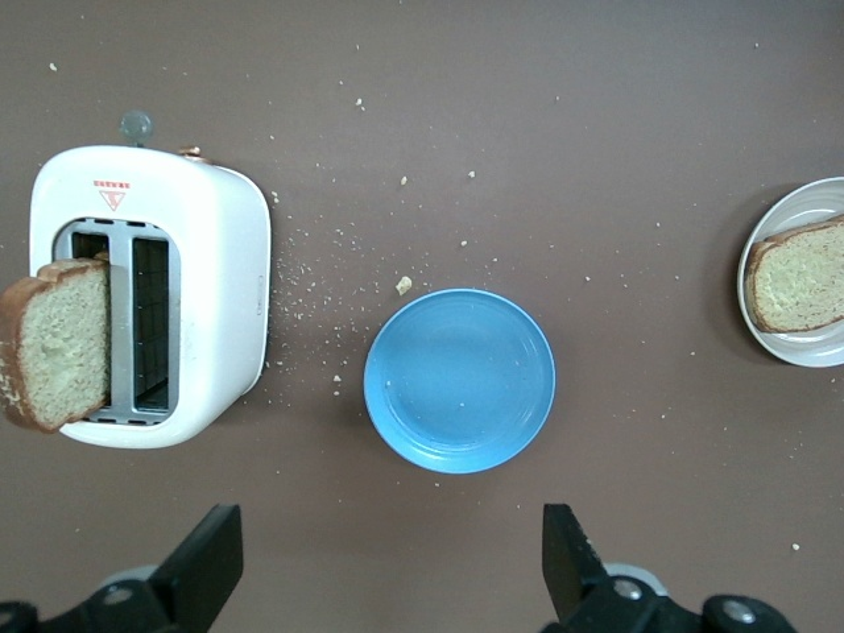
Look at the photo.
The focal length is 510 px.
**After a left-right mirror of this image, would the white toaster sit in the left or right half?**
Right

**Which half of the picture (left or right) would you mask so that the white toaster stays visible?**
Right

